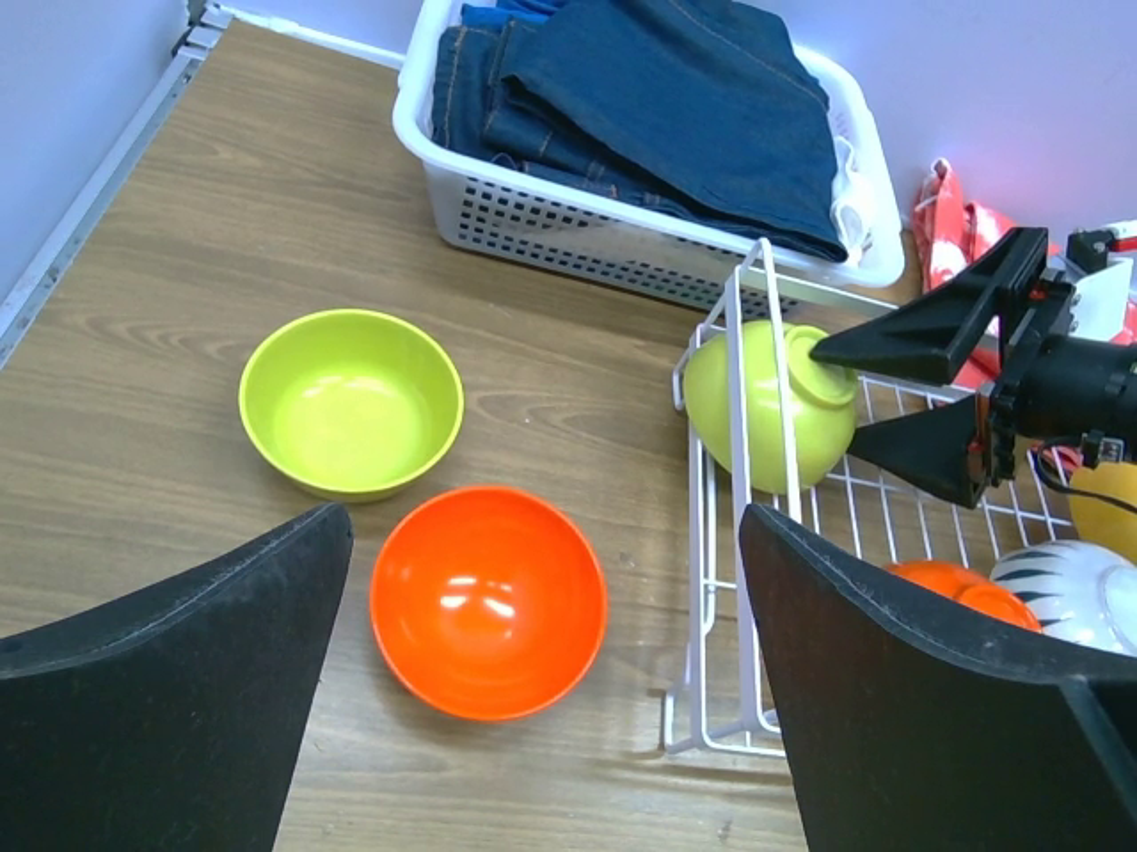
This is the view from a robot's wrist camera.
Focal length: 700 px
camera-frame move from the red-orange bowl seen at (x=487, y=581) to the lime green bowl seen at (x=352, y=400): 8.4cm left, 9.6cm up and 4.3cm forward
Answer: to be horizontally centred in the photo, the dish rack seen at (x=871, y=513) moves left.
